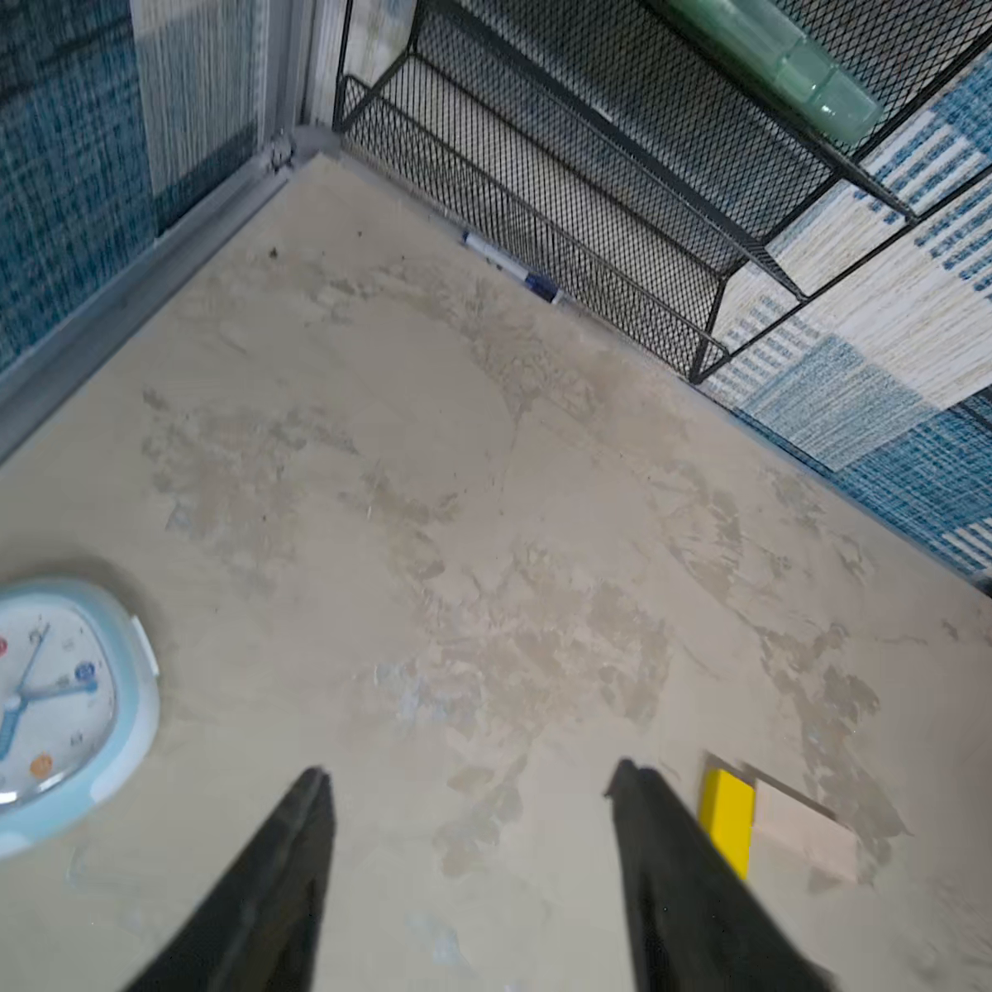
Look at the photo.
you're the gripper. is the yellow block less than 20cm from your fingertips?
nope
